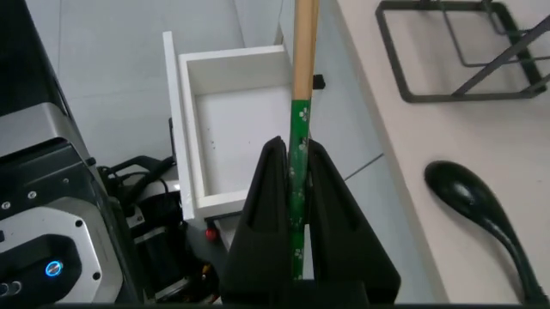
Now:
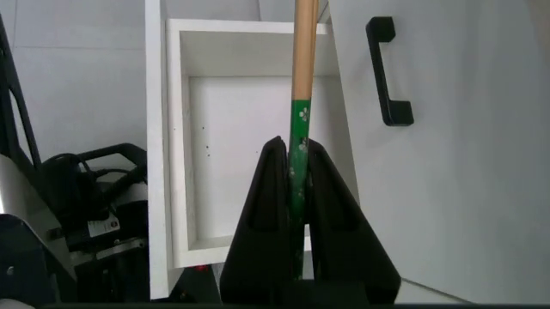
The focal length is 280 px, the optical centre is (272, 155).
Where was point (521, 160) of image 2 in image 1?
[357, 84]
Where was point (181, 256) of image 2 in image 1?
[200, 200]
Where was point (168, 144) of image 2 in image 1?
[185, 130]
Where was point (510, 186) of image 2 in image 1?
[357, 99]
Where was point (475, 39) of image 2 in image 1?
[336, 34]
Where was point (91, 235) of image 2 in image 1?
[128, 226]
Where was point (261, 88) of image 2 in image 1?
[249, 98]
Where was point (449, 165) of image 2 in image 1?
[341, 102]
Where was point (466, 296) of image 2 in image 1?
[358, 169]
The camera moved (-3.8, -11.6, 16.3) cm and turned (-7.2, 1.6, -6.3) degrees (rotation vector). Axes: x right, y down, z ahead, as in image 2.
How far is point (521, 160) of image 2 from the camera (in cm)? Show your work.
Same point in image 1: (357, 84)
Lens distortion: small
Corrected for the turn = (357, 84) rotated by (7.2, -1.6, 6.3) degrees = (361, 56)
Disparity in x = 361 − 521 = -160 px
Pixels from centre = 361 − 272 = 89 px
Depth = (focal length × move right − pixels from centre × move ahead) ÷ disparity = (280 × (-3.8) − 89 × 16.3) ÷ (-160) = (-1064 − 1450.7) ÷ (-160) = -2514.7 ÷ (-160) = 15.7 cm
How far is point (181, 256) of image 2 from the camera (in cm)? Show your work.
Same point in image 1: (200, 200)
Lens distortion: small
Corrected for the turn = (200, 200) rotated by (7.2, -1.6, 6.3) degrees = (190, 156)
Disparity in y = 156 − 256 = -100 px
Pixels from centre = 156 − 155 = 1 px
Depth = (focal length × move down − pixels from centre × move ahead) ÷ disparity = (280 × (-11.6) − 1 × 16.3) ÷ (-100) = (-3248 − 16.3) ÷ (-100) = -3264.3 ÷ (-100) = 32.6 cm
